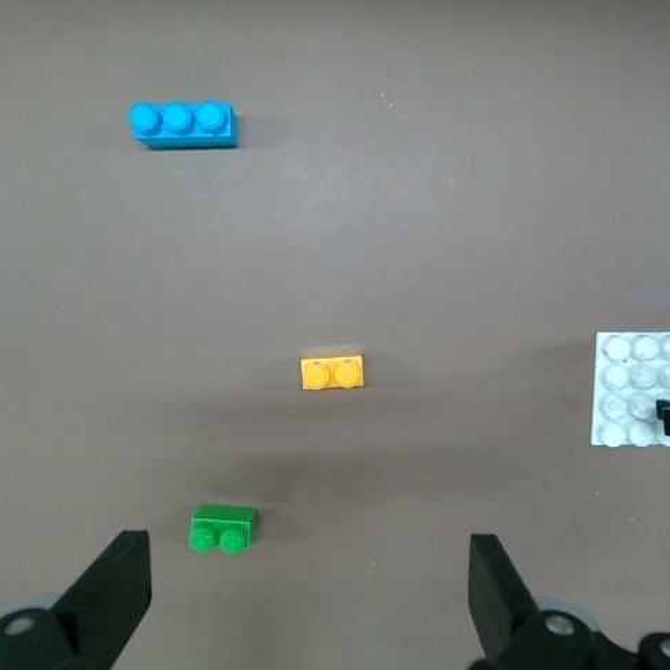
A person stands across from the camera looking straight at it. To that person, is the green brick seen at 225,526 on the right or left side of the yellow block seen at 339,370?
=> Right.
After flipping this image so left swaps with right, is the green brick seen at 225,526 on the right or left?
=> Right.
